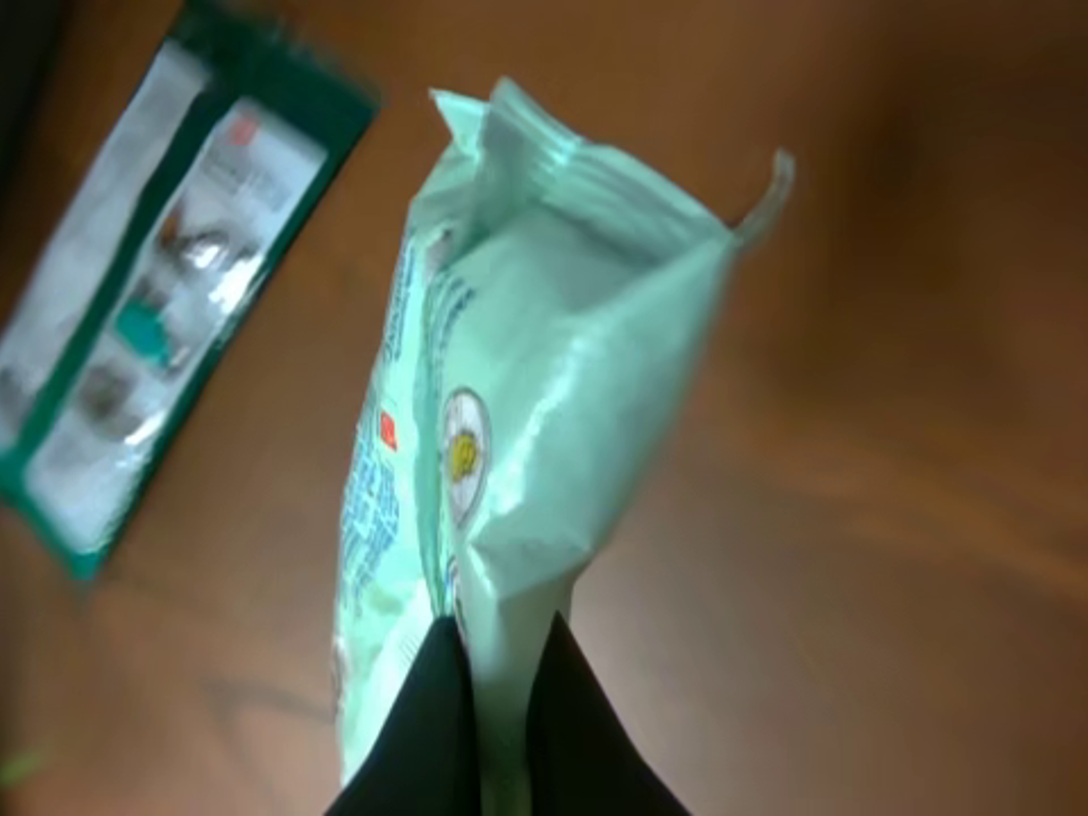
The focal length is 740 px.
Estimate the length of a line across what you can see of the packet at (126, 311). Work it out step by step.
Actual size ≈ 29.7 cm
Edge pixels: (11, 502), (290, 43)
Size in pixels = √((290 - 11)² + (502 - 43)²) = 537 px
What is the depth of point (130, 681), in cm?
39.9
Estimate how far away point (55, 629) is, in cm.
41.9
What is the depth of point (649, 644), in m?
0.303
